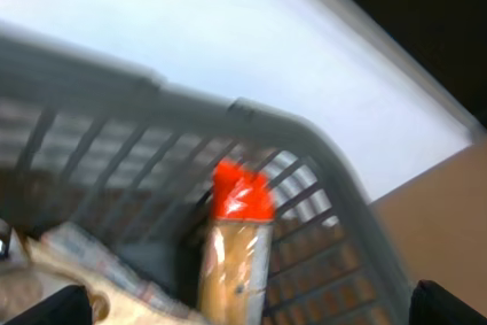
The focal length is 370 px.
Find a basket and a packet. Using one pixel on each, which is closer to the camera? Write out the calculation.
Basket: pixel (22, 130), depth ~ 23.9 cm
Packet: pixel (233, 278), depth ~ 41.9 cm
Depths: 23.9 < 41.9
Closer: basket
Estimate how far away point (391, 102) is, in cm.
56.5
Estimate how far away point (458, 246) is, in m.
0.721
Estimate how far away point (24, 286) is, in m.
0.297
